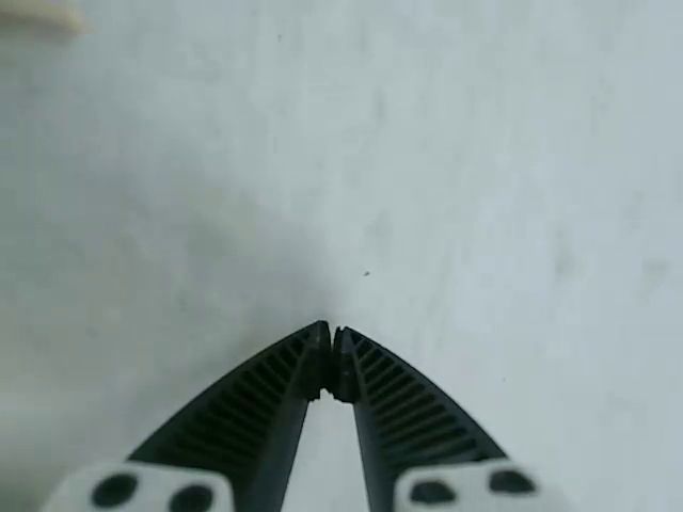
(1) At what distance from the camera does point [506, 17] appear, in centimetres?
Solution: The depth is 15.4cm.
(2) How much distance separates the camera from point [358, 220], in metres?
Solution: Maybe 0.149m.
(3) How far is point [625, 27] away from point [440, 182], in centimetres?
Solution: They're about 8.8cm apart.
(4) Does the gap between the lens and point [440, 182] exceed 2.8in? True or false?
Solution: True.
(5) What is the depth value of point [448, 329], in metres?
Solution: 0.163m.
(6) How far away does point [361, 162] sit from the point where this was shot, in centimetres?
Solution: 14.7cm from the camera.
